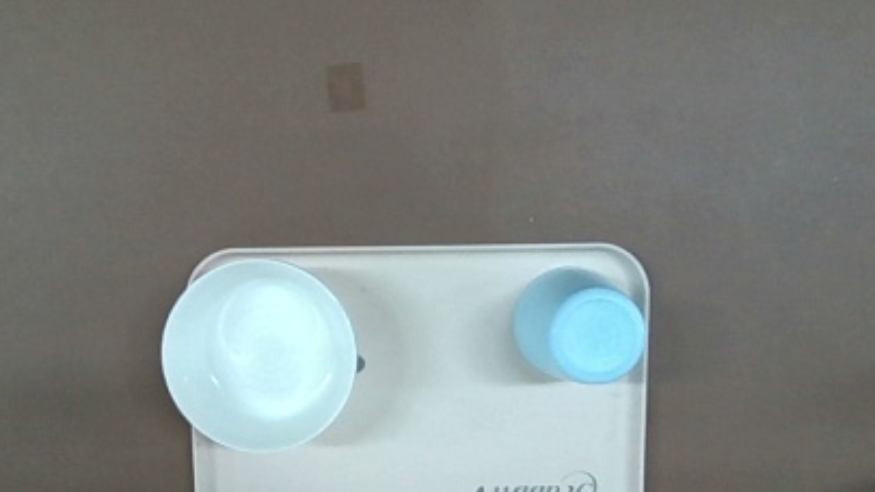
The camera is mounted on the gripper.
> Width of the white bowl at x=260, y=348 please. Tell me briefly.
11.8 cm or so.
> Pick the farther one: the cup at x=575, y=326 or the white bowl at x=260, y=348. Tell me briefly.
Looks like the white bowl.
